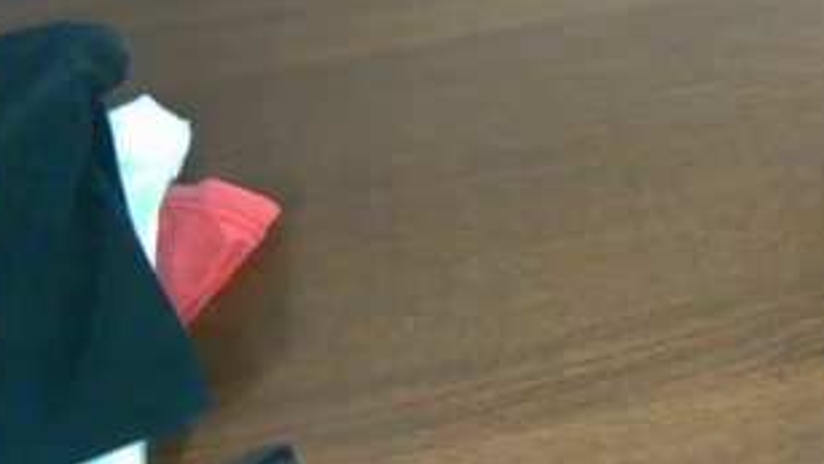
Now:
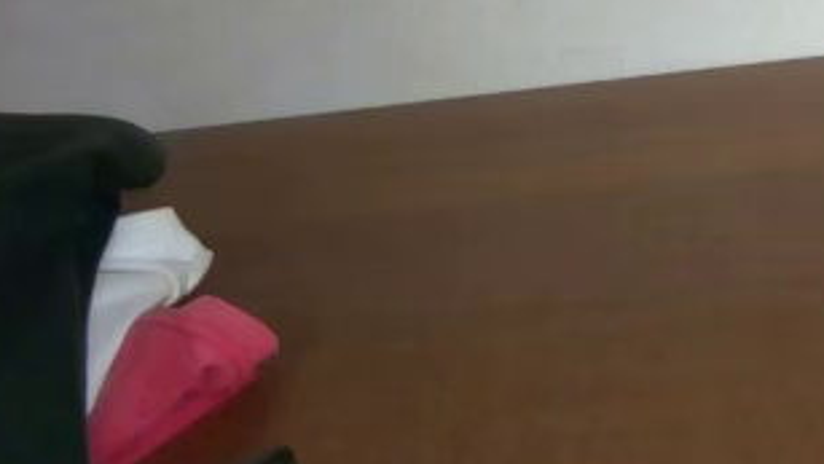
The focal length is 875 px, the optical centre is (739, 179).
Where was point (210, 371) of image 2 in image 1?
[238, 244]
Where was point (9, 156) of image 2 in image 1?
[13, 87]
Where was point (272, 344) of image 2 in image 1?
[275, 211]
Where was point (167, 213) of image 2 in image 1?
[147, 100]
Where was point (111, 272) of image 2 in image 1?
[126, 164]
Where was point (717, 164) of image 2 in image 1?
[614, 4]
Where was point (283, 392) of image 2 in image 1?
[292, 246]
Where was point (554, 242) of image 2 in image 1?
[483, 93]
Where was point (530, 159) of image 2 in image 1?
out of view
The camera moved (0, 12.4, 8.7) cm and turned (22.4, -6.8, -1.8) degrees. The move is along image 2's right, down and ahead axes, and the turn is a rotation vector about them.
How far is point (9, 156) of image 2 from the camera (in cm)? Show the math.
Same point in image 1: (13, 87)
Lens distortion: too large to triangulate
Depth: about 35.2 cm
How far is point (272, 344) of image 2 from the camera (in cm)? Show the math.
Same point in image 1: (275, 211)
Lens distortion: small
With the camera's turn undone = (275, 211) rotated by (-22.4, 6.8, 1.8) degrees = (360, 551)
Disparity in y = 551 - 344 = 207 px
Pixels from centre = 551 - 179 = 372 px
Depth = (focal length * move down - pixels from centre * move ahead) / disparity = (875 * 12.4 - 372 * 8.7) / 207 = (10850 - 3236.4) / 207 = 7613.6 / 207 = 36.8 cm
